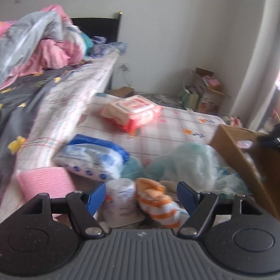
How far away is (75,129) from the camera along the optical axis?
41.5 centimetres

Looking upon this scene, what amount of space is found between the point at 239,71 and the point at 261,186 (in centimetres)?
165.1

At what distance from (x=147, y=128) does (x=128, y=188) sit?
29.5 cm

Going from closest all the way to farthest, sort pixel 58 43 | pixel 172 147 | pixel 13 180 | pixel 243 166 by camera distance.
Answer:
pixel 13 180 → pixel 243 166 → pixel 172 147 → pixel 58 43

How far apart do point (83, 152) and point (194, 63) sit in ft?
6.38

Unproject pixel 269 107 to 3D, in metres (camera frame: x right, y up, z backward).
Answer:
(1.591, 0.424, -1.464)

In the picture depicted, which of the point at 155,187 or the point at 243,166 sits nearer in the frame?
the point at 155,187

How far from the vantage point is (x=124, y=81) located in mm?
1907

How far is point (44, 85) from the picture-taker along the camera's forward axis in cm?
53.5

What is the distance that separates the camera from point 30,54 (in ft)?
1.89

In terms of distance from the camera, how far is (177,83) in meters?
1.93

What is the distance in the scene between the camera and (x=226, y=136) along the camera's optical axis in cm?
33.6

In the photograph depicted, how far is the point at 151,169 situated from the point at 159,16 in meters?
1.82

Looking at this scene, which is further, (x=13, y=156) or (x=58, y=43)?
(x=58, y=43)

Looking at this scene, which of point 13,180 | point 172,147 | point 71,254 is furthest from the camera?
point 172,147

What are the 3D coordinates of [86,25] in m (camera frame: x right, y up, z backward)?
(-0.592, 1.281, -1.383)

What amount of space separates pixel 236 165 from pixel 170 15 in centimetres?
184.5

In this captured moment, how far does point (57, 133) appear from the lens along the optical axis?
315 mm

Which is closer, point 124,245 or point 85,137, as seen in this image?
point 124,245

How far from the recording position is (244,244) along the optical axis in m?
0.04

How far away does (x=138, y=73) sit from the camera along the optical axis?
1.85 metres

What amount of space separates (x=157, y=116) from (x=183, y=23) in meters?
1.62

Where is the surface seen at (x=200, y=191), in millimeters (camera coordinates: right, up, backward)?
(91, -76, -219)
